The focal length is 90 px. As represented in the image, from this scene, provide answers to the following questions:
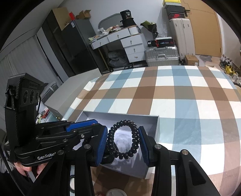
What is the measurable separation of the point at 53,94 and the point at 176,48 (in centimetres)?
145.8

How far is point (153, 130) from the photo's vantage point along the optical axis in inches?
6.59

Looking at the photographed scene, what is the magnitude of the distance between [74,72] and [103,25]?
4.771 ft

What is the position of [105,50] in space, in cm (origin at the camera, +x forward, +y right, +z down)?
(183.3, -41.0, -123.1)

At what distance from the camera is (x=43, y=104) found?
88.4 cm

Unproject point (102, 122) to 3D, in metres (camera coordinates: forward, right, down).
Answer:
(0.225, -0.053, 0.045)

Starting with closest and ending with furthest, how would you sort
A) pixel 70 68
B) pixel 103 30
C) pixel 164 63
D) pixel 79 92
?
1. pixel 79 92
2. pixel 164 63
3. pixel 103 30
4. pixel 70 68

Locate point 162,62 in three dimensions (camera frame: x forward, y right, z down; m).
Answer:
(1.085, 0.531, -0.570)

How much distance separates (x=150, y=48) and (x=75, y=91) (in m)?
1.12

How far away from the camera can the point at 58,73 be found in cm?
240.5

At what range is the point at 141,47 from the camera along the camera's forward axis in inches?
50.17

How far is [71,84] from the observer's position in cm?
52.1

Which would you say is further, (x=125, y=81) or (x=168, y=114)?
(x=125, y=81)

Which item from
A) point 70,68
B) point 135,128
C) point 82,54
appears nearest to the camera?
point 135,128

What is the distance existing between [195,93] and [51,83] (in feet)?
6.45

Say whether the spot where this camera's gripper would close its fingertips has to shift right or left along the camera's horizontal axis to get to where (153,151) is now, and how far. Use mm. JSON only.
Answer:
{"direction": "right", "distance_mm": 26}

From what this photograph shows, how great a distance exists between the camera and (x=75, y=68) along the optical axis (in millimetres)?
2091

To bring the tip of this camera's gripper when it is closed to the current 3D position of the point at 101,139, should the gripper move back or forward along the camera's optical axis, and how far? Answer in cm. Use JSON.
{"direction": "back", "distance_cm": 4.1}

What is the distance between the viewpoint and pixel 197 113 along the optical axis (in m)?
0.17

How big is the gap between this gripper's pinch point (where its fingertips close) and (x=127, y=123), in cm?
1.0

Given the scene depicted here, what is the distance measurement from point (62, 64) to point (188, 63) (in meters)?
2.99

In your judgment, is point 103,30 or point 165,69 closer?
point 165,69

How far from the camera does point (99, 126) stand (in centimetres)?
14.5

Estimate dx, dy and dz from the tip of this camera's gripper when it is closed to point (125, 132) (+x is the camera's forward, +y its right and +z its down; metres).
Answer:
(0.076, 0.005, 0.027)

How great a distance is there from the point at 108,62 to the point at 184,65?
68.26 inches

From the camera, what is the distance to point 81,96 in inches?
16.86
